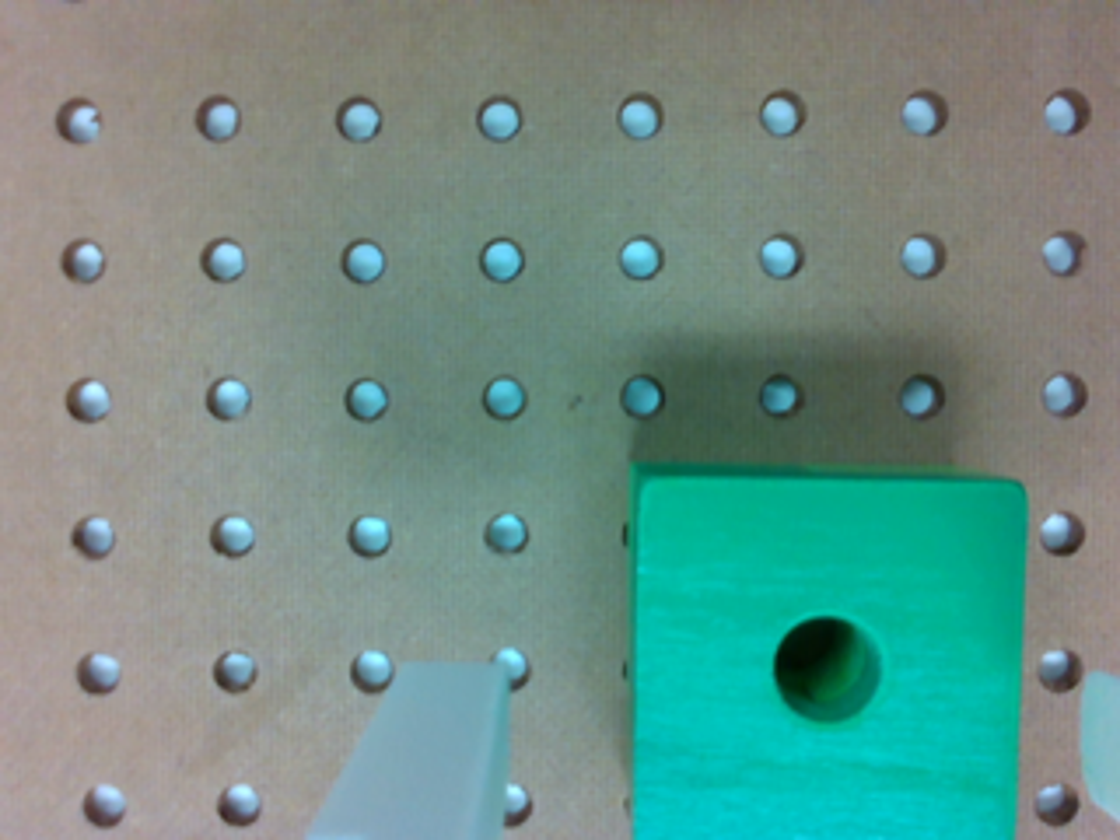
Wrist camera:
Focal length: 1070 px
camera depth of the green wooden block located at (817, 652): 191 mm
